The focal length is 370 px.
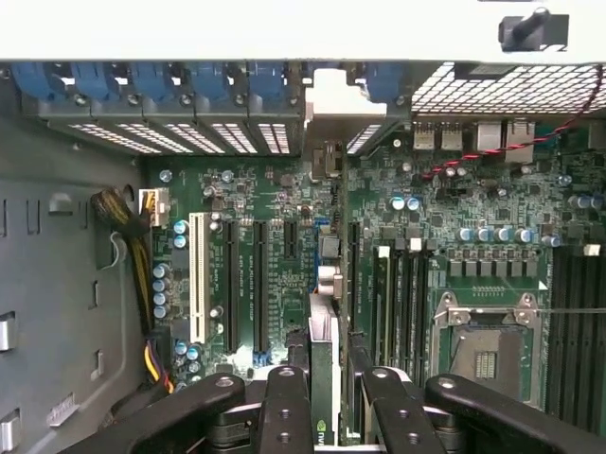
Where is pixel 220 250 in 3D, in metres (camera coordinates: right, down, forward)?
(-0.055, 0.013, 0.253)

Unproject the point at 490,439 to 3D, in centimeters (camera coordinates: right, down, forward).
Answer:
(4.5, 5.0, 8.8)

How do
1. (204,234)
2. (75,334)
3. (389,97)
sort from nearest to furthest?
(389,97)
(75,334)
(204,234)

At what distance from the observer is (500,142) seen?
0.736 feet

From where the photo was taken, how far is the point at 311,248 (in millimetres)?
252

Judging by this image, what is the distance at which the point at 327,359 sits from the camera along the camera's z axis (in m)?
0.13

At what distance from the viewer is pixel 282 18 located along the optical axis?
3.88 inches

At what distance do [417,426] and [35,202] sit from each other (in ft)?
0.54

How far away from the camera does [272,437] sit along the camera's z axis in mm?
73

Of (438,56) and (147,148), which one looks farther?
(147,148)

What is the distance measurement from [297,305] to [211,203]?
0.296ft

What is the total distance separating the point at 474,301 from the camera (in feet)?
0.84

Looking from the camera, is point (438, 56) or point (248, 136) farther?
point (248, 136)

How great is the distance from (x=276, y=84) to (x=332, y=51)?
36mm

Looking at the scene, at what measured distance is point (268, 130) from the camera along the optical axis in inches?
6.74

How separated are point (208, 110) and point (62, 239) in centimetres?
9.4

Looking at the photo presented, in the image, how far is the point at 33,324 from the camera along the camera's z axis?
0.15 meters
